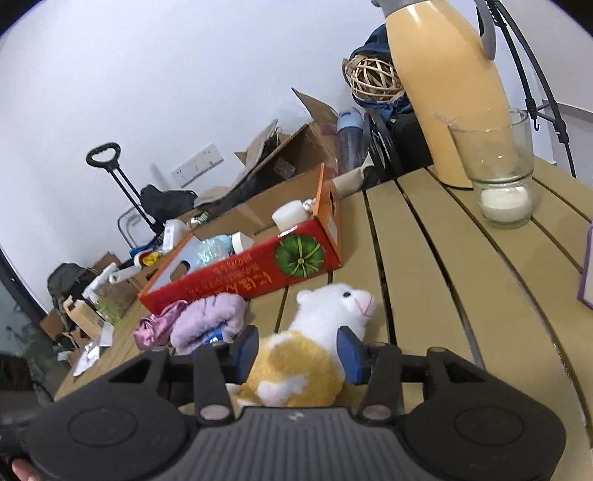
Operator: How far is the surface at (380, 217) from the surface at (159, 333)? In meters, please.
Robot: Estimated: 0.353 m.
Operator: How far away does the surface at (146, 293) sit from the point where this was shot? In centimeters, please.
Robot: The camera is 39.5 cm from the surface at (146, 293).
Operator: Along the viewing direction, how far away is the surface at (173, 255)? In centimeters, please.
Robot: Roughly 51.7 cm from the viewpoint.
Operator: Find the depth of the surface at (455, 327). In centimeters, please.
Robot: 18.0 cm.
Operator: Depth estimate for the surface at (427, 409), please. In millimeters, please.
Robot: Roughly 53 mm from the viewpoint.
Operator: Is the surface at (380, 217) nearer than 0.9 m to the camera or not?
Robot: Yes
